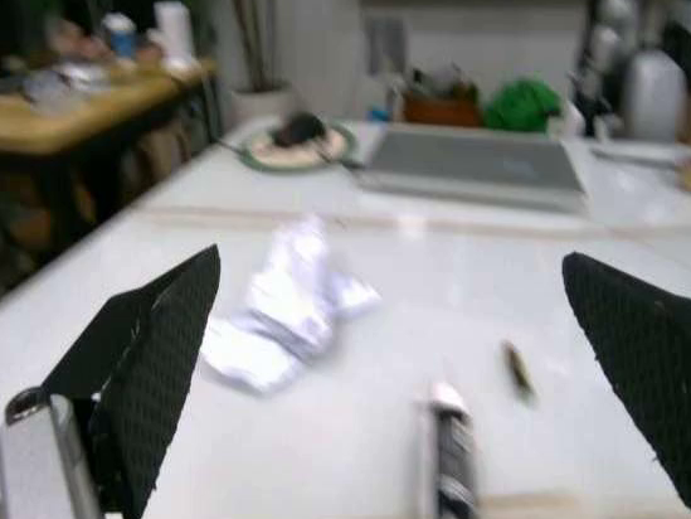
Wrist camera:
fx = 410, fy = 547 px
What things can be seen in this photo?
A crumpled white item, a black and white stick-like object, a small dark object, a green-rimmed plate, a flat grey object and a plant pot are in view.
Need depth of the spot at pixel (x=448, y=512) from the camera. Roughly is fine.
9 inches.
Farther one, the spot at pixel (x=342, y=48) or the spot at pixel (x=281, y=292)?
The spot at pixel (x=342, y=48).
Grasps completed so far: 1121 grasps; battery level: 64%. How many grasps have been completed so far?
1121 grasps
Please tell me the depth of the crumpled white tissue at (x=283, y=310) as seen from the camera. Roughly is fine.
14 inches.
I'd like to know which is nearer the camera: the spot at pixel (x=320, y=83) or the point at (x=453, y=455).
The point at (x=453, y=455).
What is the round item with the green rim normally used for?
Holding or serving food
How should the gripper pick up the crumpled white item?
Pinch it gently from above
